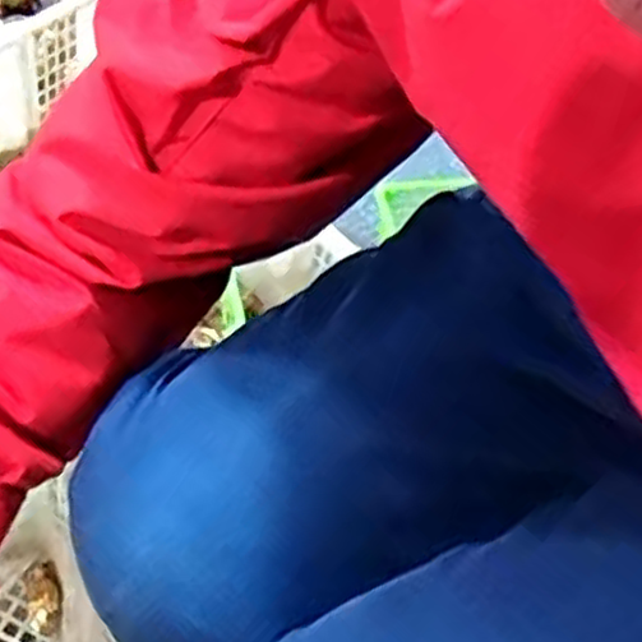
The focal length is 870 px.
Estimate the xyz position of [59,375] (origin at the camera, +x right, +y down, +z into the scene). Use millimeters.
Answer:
(-114, 24, 365)

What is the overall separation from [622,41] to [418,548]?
19.8 centimetres

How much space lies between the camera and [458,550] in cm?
33.4

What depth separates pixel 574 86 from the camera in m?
0.21

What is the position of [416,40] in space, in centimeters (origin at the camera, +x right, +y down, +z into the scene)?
(2.4, -7.3, 23.2)

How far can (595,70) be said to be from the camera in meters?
0.21

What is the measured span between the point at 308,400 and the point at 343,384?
0.01 m

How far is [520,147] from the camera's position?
0.755ft

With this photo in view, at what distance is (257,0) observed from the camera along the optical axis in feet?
0.90

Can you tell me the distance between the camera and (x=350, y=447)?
1.091 feet

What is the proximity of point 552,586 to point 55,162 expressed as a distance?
24.9 cm

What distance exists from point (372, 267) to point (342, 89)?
4.26 inches

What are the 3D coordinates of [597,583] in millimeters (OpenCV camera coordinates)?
(86, 84, 299)

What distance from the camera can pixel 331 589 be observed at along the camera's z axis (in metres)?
0.32

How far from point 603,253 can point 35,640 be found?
1.536 ft

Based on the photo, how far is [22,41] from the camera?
2.456ft

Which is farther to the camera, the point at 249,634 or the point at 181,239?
the point at 181,239

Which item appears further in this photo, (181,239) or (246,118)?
(181,239)

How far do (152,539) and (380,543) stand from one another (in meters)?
0.08

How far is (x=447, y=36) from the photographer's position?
220 millimetres
